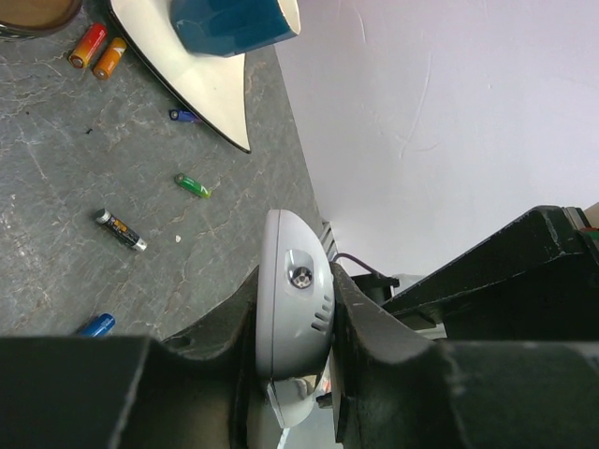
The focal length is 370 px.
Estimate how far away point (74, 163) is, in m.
0.24
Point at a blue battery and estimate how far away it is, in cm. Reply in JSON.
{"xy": [98, 327], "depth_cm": 22.0}
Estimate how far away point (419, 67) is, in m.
0.68
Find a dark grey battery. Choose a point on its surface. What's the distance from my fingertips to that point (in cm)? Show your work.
Where the fingertips would meet: pixel (299, 273), depth ≈ 14.9 cm
Dark grey battery: pixel (127, 236), depth ≈ 25.6 cm
Ahead = object depth − fingertip depth = 25.6 − 14.9 = 10.7 cm
Right of the fingertips ≈ -12.2 cm
Down from the fingertips ≈ -1.2 cm
Straight-line distance = √(ahead² + right² + down²) = √(10.7² + (-12.2)² + (-1.2)²) = 16.3 cm
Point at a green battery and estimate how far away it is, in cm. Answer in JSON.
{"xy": [182, 180], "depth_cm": 33.2}
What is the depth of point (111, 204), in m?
0.26
